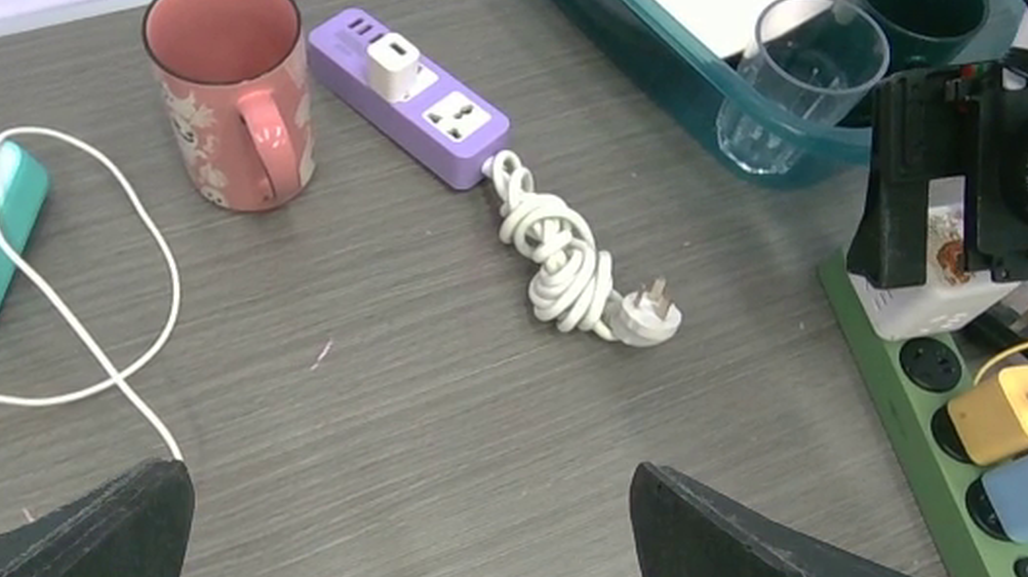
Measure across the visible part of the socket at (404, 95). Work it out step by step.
Physical size ~ 5.7 cm
Edge pixels: (379, 130), (430, 61)
Size in the image = sqrt((430 - 379)**2 + (130 - 61)**2) = 86 px
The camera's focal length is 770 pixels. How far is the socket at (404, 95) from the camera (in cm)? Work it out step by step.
Depth = focal length * physical size / size in the image = 770 * 5.7 / 86 = 51.0 cm
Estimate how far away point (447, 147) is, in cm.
49.0
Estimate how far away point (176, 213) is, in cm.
50.1
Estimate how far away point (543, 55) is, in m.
0.576
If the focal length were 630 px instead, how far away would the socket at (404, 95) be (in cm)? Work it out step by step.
Depth = focal length * physical size / size in the image = 630 * 5.7 / 86 = 41.8 cm
